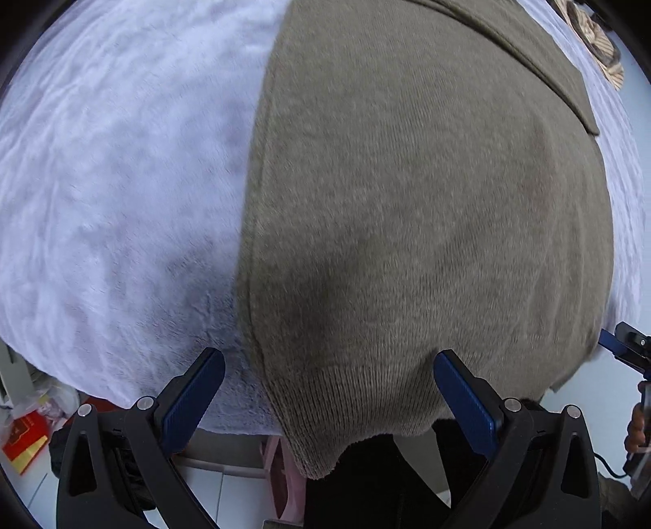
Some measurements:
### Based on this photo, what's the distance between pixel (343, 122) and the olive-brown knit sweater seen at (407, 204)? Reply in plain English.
Estimated: 0.054 m.

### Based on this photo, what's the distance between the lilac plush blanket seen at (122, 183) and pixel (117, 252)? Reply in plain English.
They're about 0.038 m apart.

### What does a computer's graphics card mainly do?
It processes and produces the images that are shown on the screen.

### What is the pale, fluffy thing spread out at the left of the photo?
It is a plush, lilac-white blanket or cover.

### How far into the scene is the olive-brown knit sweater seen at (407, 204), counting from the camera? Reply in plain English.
Roughly 0.120 m from the viewpoint.

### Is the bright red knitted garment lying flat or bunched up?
It's lying mostly flat, but it's olive-brown, not red.

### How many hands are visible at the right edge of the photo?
One hand

